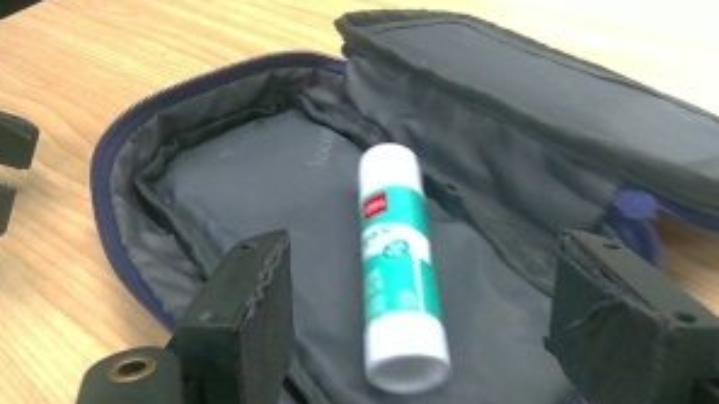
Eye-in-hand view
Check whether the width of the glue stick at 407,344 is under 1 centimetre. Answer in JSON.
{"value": false}
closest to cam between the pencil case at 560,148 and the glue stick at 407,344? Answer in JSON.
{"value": "glue stick"}
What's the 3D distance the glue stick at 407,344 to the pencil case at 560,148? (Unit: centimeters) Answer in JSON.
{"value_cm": 9.0}
